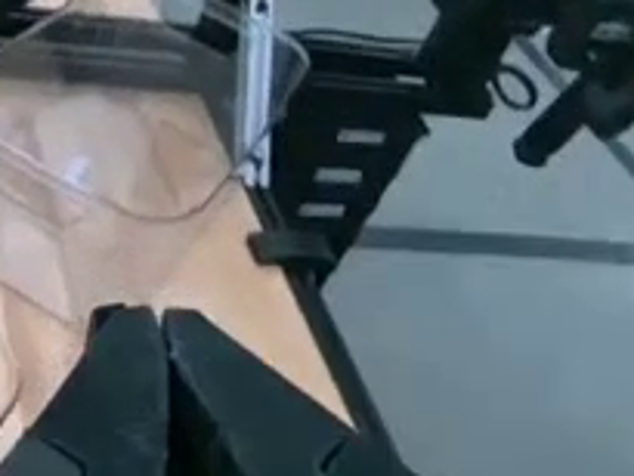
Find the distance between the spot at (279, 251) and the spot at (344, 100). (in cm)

22.2 centimetres

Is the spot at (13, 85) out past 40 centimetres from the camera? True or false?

True

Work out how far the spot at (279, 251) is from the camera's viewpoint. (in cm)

69.6 centimetres

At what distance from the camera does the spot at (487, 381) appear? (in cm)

202.4 centimetres

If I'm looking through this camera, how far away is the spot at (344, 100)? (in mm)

872 millimetres

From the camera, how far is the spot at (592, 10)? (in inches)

29.3 inches

